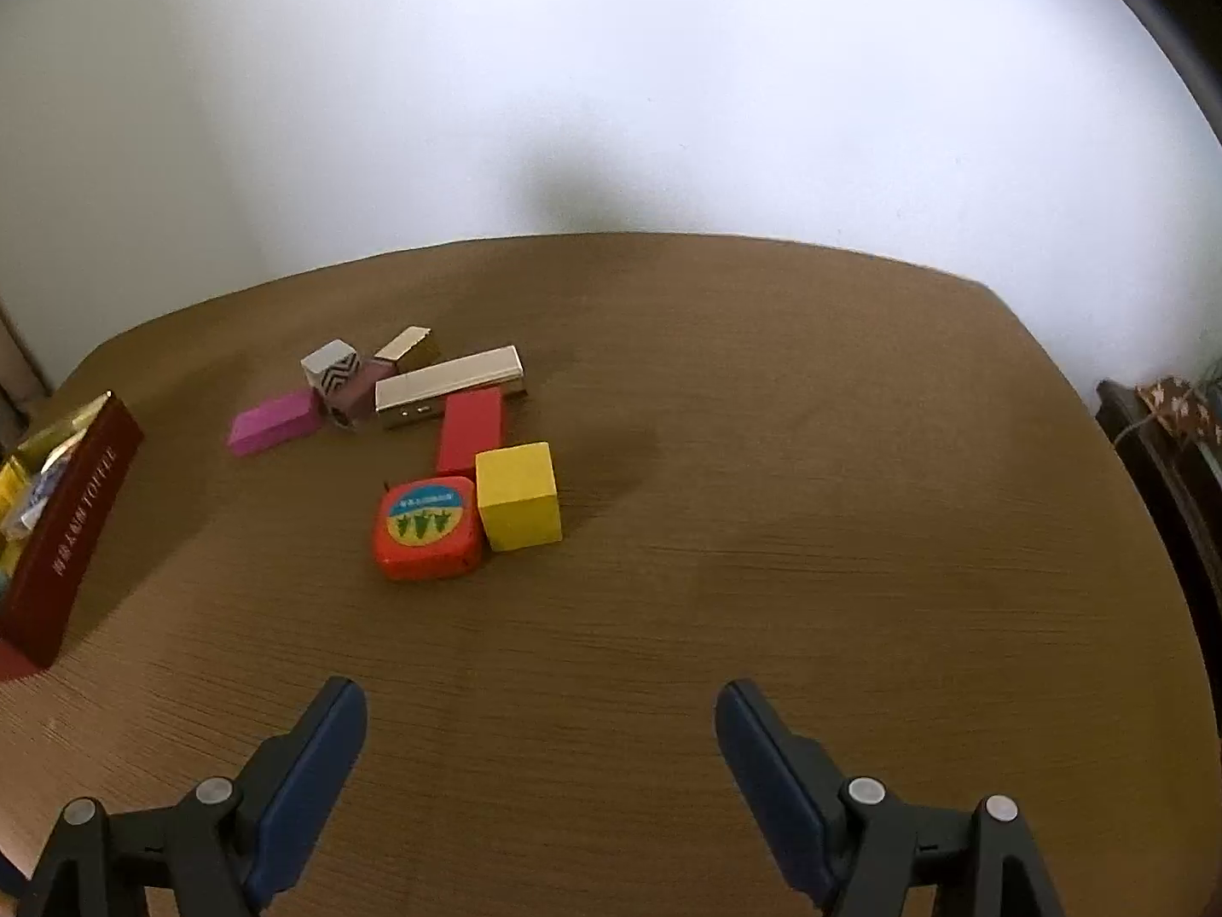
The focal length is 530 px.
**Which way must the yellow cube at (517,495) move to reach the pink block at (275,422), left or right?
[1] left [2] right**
1

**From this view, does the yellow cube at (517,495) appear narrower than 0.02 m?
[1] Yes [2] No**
2

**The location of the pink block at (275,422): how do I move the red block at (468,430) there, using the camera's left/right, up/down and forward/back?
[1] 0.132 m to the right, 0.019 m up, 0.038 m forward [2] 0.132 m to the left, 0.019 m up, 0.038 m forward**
2

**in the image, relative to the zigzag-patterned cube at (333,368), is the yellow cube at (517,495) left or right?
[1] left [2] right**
2

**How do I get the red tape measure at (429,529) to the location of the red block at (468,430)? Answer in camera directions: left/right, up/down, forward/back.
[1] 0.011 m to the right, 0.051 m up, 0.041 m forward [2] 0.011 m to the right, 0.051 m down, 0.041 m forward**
1

